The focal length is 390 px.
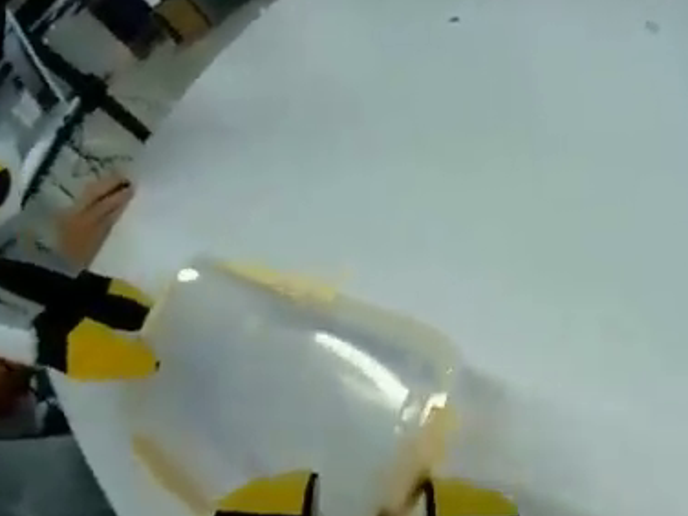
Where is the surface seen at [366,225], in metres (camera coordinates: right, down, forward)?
(0.016, -0.022, 0.267)

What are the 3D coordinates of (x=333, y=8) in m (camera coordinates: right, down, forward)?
(-0.021, -0.402, 0.530)

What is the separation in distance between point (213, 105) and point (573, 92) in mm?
475

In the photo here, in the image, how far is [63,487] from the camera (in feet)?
0.884

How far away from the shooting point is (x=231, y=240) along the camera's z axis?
1.087 ft

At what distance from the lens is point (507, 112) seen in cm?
25.9

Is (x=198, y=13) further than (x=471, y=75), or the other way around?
(x=198, y=13)

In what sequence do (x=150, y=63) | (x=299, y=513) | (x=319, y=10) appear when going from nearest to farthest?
(x=299, y=513) < (x=319, y=10) < (x=150, y=63)

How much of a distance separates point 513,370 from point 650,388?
0.245 feet

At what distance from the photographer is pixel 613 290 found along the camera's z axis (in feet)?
0.552

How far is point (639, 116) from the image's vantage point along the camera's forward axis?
0.205 meters

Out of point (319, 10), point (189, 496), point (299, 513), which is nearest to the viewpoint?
point (299, 513)

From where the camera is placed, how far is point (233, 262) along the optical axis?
315 mm

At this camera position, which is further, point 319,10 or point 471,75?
point 319,10

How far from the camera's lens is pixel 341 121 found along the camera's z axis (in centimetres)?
34.3

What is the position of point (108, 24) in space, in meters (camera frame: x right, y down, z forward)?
(-3.078, -3.138, 3.715)

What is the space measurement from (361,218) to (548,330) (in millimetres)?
147

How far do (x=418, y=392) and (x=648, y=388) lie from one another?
122mm

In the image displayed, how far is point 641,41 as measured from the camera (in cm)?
23.5

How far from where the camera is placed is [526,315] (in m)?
0.187

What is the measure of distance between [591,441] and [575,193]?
5.68 inches

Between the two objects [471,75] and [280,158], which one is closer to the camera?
[471,75]

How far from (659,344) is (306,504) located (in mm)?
180
